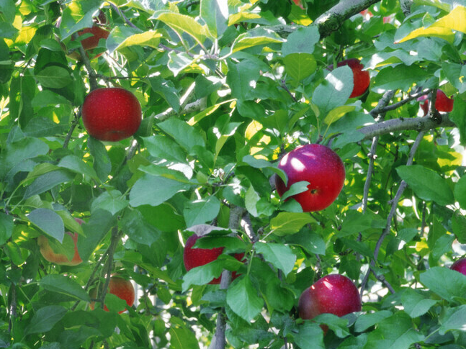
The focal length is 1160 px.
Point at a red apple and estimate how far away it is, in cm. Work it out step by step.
Pixel: (313, 175)
Endpoints: (288, 152), (335, 197)
Span in the image = sqrt((335 - 288)^2 + (197 - 152)^2) = 65 px
Actual span: about 8.2 cm
Distance from the camera = focal length * actual span / span in the image = 1160 * 8.2 / 65 = 146.3 cm
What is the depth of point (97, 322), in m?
1.744
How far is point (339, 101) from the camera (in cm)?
143.2
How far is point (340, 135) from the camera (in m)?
1.472
